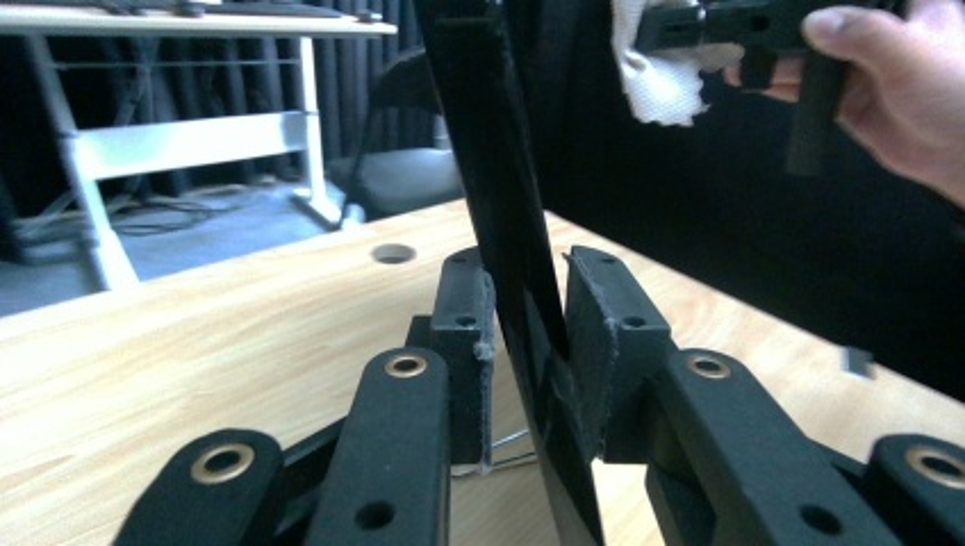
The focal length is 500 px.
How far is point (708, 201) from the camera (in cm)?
131.4
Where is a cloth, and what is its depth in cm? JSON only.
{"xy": [658, 73], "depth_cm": 33.7}
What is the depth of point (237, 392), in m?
0.365
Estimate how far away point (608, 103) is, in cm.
147.5
